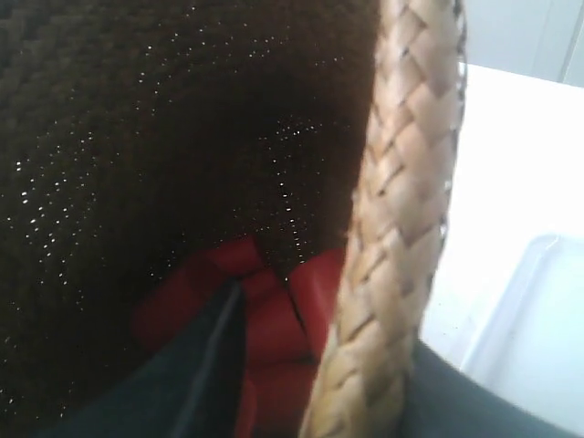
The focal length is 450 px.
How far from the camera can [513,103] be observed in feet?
1.805

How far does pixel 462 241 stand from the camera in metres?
0.431

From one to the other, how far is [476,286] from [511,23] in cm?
51.6

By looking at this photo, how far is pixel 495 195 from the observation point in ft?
1.510

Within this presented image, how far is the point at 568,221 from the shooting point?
1.397 feet

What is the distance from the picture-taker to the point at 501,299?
0.384 metres

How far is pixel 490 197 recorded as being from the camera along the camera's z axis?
1.511ft

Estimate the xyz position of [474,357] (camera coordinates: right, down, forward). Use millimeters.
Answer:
(143, 124, 355)

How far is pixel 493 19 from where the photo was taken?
0.715 m

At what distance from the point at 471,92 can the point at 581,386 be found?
369mm

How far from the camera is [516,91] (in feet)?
1.846

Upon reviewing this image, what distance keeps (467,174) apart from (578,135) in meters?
0.131

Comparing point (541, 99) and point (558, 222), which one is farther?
point (541, 99)

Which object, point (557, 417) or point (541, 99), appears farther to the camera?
point (541, 99)

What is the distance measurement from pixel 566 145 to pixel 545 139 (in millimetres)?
22

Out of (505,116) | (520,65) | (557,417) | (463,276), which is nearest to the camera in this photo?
(557,417)

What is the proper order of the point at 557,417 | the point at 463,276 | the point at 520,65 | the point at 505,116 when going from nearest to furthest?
the point at 557,417, the point at 463,276, the point at 505,116, the point at 520,65

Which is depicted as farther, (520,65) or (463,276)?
(520,65)

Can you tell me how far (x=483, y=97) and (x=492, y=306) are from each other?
0.295 metres

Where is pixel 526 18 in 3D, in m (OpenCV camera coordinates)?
(0.370, -0.283, 0.714)

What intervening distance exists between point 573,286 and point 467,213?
111 millimetres

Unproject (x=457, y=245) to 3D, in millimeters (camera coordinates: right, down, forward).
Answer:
(158, 44, 429)

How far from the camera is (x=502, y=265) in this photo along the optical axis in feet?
1.332
